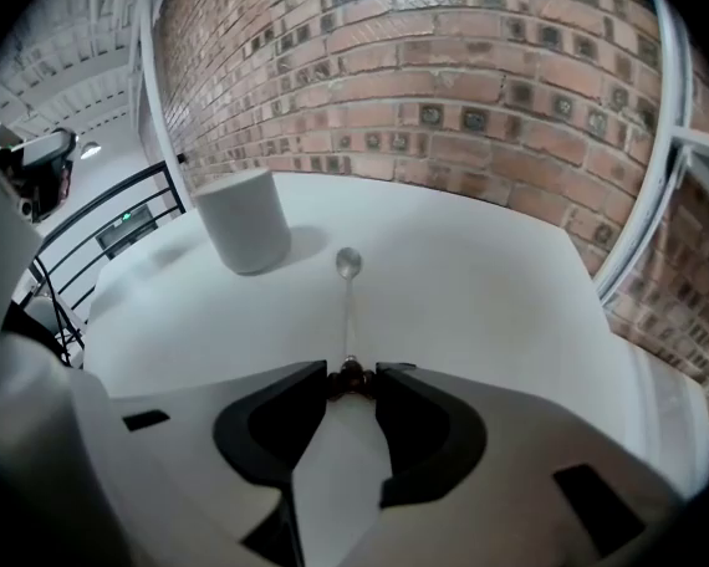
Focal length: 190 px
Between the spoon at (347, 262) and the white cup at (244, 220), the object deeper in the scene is the spoon.
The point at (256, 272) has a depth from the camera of 19.0 centimetres.
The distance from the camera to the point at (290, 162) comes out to 52.7 centimetres.
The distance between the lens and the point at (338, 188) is 37.9 centimetres.
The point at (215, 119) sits 57.4 centimetres from the camera.
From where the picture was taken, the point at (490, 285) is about 16.2 centimetres away.
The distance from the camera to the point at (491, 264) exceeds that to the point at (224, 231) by 3.6 centimetres.
